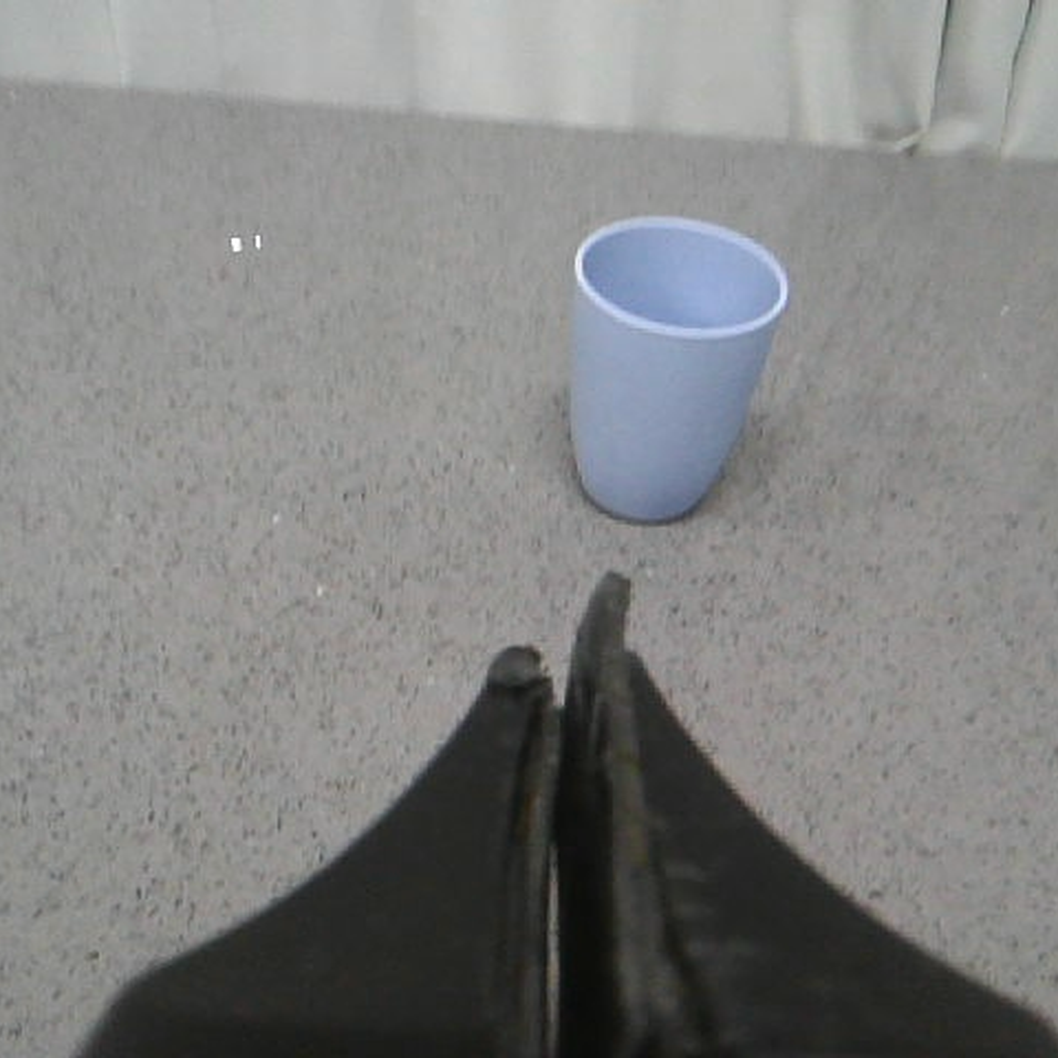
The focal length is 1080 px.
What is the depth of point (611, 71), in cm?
70.7
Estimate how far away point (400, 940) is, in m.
0.064
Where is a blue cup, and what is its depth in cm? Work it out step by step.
Pixel: (677, 298)
Opposite edges: (664, 518), (685, 219)
Size in the image = √((685 − 664)² + (518 − 219)²) = 300 px
Real size ≈ 11.9 cm
Distance = focal length × real size ÷ size in the image = 1080 × 11.9 ÷ 300 = 42.8 cm
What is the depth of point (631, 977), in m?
0.070
